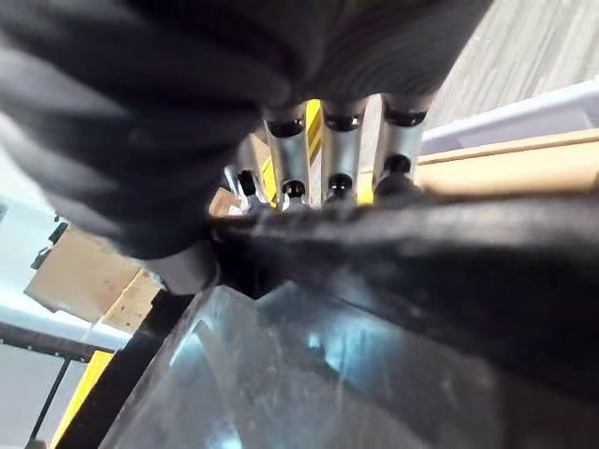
[request] Determine the distance from pixel [411, 369] to pixel [268, 305]. Use centimeters. Just the number.
[reply] 4.9
[request] Give the depth of pixel [413, 349] relative to the camera. Use centimeters. Just the number.
[reply] 7.3
[request] Pixel [268, 305] nearer to the lens than pixel [331, 248]?
[reply] No
[request] Does pixel [411, 369] fall at a range of less than 18 cm from the camera?
[reply] Yes
[request] Measure how far pixel [285, 83] and pixel [331, 226] are from each other. Use centimeters. Just the number.
[reply] 3.3
[request] How far does pixel [331, 248] sit from pixel [413, 349]? Use centimeters. Just the number.
[reply] 3.2
[request] depth from camera for pixel [362, 262]
Use centimeters. Just the number.
[reply] 7.0
